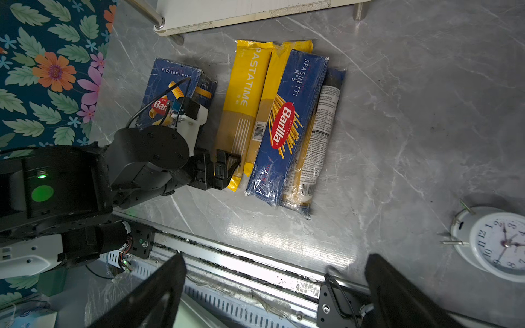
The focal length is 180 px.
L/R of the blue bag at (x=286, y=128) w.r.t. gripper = right
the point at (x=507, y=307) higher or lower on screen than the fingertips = lower
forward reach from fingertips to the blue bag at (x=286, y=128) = 0.24 m
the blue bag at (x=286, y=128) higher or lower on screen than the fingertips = higher
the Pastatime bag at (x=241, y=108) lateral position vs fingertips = left 0.07 m
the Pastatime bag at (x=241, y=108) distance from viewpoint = 0.40 m
